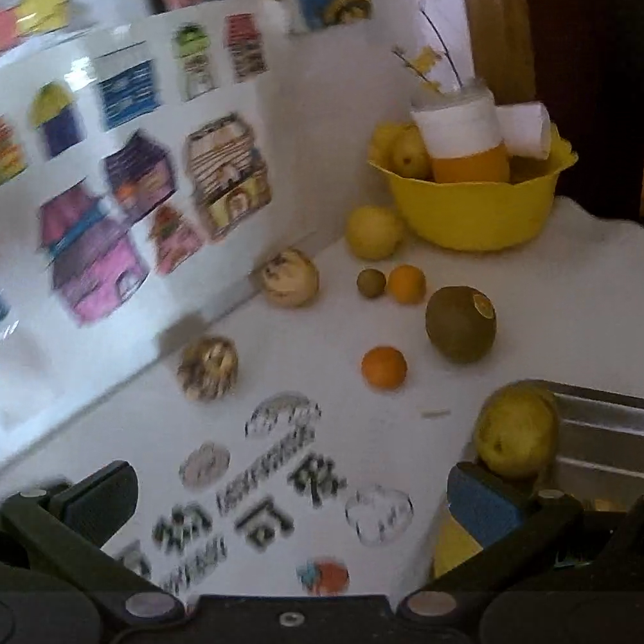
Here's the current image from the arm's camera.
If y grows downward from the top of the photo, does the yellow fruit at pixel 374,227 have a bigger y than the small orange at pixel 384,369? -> No
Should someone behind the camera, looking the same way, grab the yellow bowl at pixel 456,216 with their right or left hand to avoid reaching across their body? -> Right
